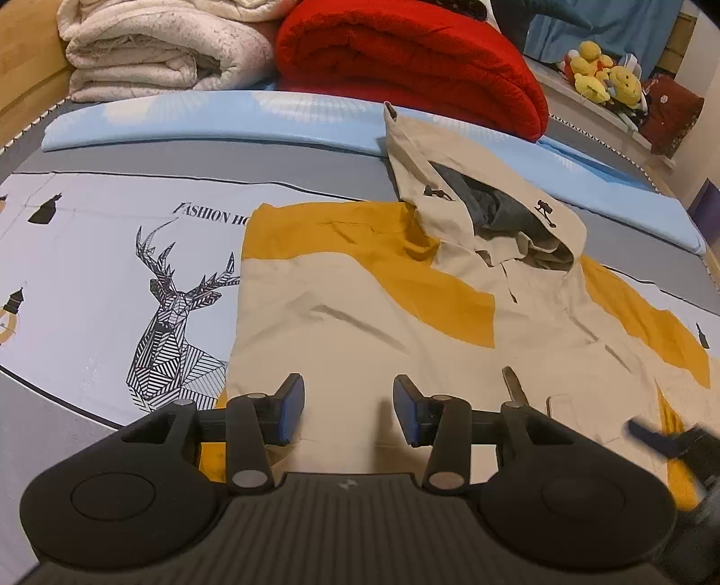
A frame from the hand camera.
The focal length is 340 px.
Question: Which sits further from the lens, the bed sheet seen at (113, 279) or the surface at (233, 517)?
Answer: bed sheet seen at (113, 279)

Question: What distance separates the light blue strip seen at (203, 122) from the camera? Measure in inches. Number only.
Answer: 17.6

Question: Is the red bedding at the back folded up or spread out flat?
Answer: The red bedding is folded up.

Question: camera to the surface at (307, 107) longer than camera to the surface at (217, 276)?
Answer: Yep.

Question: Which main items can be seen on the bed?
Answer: A jacket, a printed sheet, a light blue strip, and red and white bedding

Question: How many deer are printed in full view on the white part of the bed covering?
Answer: There is one deer.

Question: Between the spot seen at (158, 50) and the light blue strip seen at (203, 122), what's the distance? Measure in inches. Number only.
Answer: 10.0

